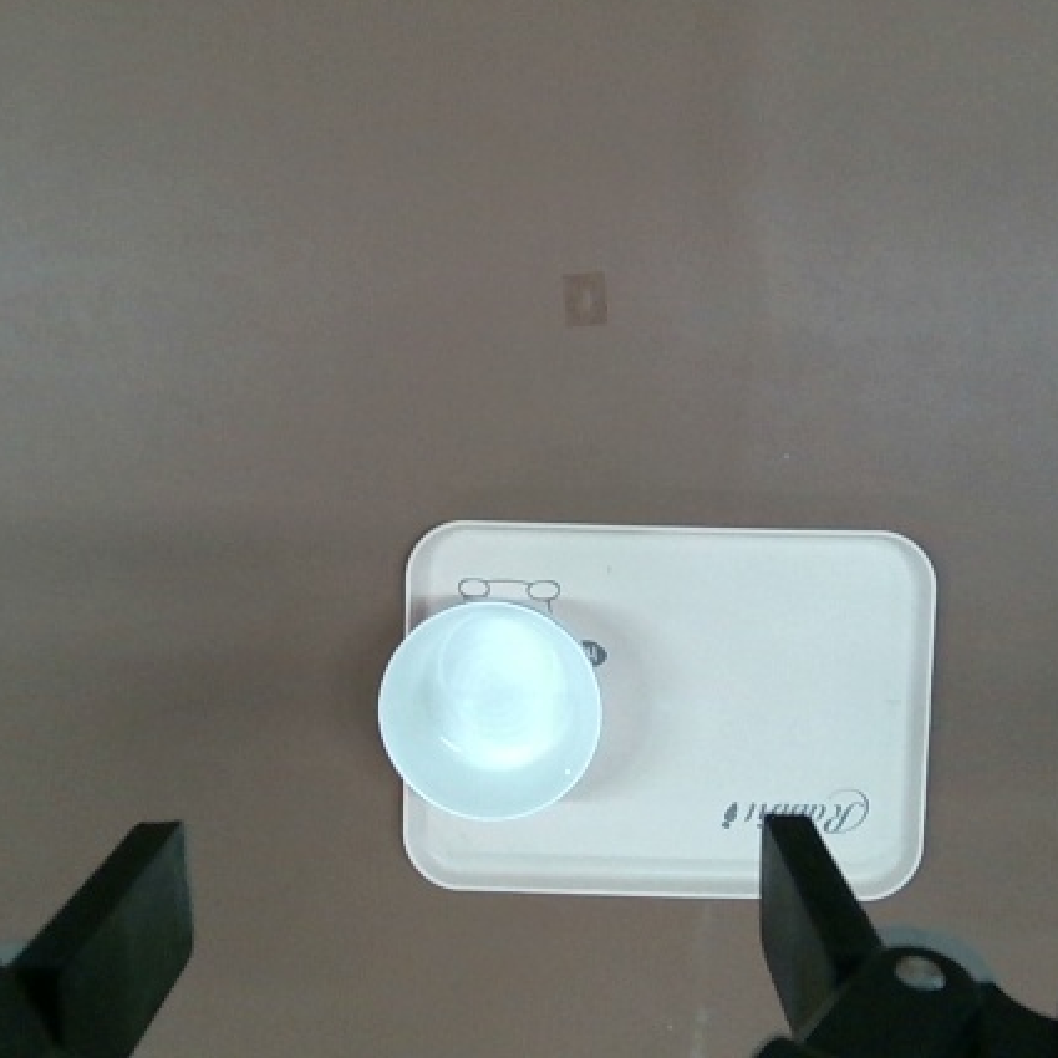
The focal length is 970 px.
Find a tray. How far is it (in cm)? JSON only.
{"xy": [763, 658], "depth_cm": 56.4}
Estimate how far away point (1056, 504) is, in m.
0.56
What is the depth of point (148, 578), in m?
0.57
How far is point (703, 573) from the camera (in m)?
0.56
